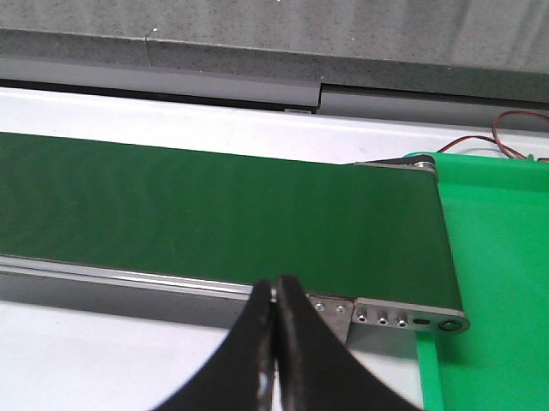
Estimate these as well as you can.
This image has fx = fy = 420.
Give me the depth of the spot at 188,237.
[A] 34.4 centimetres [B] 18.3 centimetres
A
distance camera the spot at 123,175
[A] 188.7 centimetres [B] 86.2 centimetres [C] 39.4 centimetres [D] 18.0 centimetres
C
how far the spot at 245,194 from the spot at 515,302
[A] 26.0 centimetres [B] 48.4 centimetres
A
